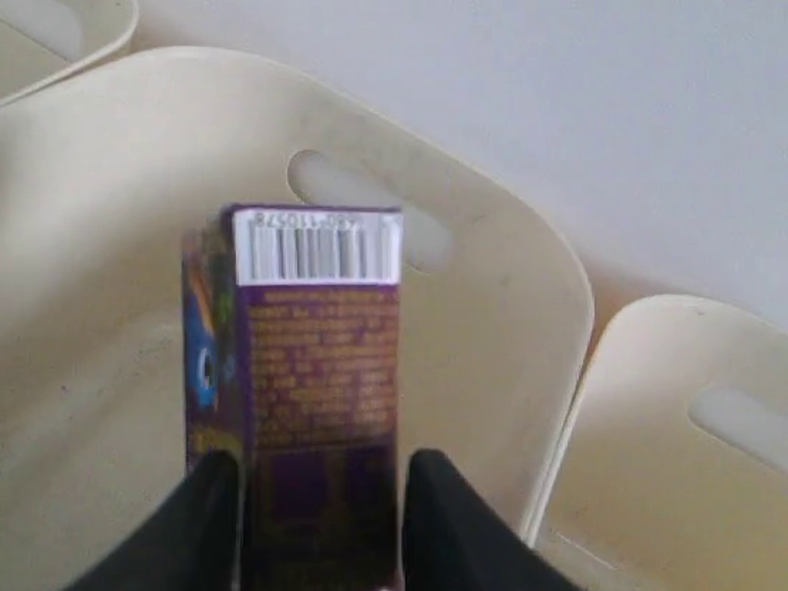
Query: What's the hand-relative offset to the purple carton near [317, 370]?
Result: left by 1 mm, up by 27 mm, back by 5 mm
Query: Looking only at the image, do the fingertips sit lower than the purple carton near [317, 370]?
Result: yes
